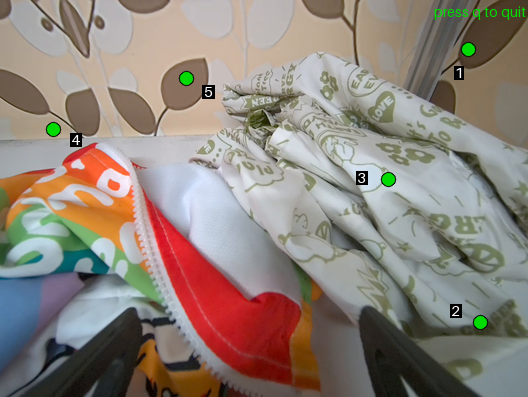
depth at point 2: 14.4 centimeters.
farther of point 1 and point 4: Point 4.
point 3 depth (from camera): 14.6 centimeters.
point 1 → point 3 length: 36.7 centimeters.
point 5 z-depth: 41.1 centimeters.
